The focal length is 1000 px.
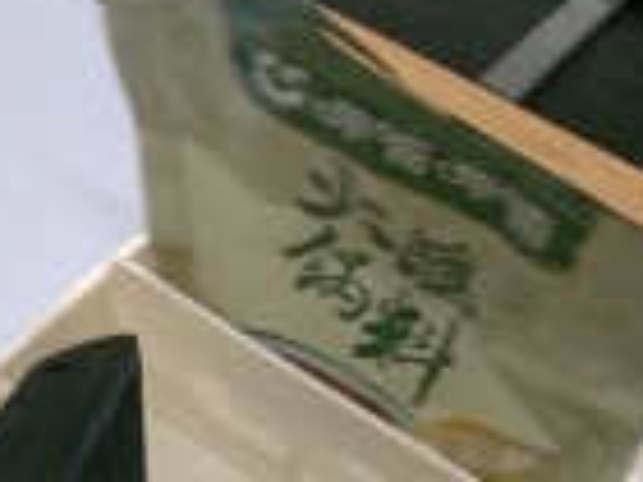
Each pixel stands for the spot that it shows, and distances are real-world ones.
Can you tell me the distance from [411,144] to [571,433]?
0.244 feet

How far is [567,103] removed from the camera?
1.57 metres

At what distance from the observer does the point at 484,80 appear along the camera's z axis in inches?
61.37

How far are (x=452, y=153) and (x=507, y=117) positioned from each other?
299mm

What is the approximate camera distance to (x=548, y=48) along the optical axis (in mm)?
1621

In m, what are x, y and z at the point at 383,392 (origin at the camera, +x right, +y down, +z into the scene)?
(0.014, 0.035, 0.230)

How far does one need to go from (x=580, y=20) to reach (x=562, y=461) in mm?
1572

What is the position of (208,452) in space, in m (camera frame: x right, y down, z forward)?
(-0.032, 0.060, 0.278)

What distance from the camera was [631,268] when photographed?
0.16 m

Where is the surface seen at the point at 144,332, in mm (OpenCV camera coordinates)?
(-48, 25, 270)

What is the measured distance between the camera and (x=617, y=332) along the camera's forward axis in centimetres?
17.7

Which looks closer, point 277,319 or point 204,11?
point 204,11

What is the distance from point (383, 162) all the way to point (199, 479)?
0.13 metres

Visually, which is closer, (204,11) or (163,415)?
(204,11)

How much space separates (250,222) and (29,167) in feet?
0.54

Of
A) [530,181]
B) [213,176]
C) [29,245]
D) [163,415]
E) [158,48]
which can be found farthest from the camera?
[29,245]

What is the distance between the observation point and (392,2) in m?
1.70

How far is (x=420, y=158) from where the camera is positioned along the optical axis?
0.577 feet

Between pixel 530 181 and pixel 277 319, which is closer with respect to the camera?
pixel 530 181

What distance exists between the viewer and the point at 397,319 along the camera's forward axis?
218 millimetres

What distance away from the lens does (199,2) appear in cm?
17.8

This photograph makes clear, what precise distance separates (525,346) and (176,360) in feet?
0.35

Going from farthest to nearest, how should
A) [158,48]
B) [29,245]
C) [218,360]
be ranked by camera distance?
[29,245]
[218,360]
[158,48]
